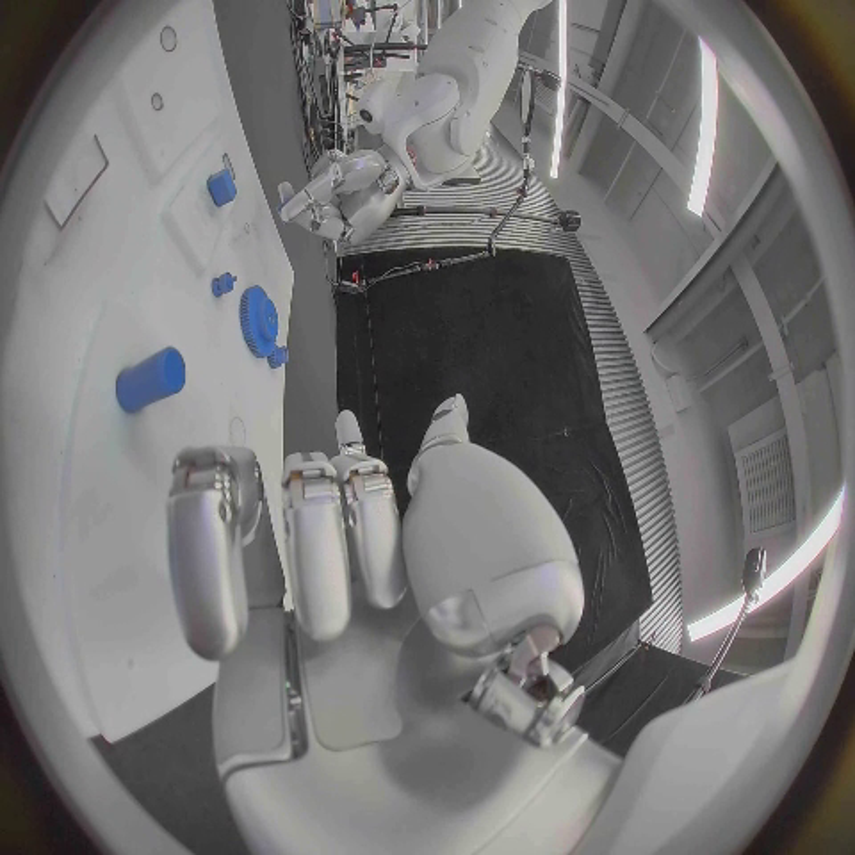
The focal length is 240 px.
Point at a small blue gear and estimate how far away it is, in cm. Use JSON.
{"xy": [259, 321], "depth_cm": 20.0}
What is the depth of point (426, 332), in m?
1.008
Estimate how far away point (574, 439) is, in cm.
100.8
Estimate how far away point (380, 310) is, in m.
1.001
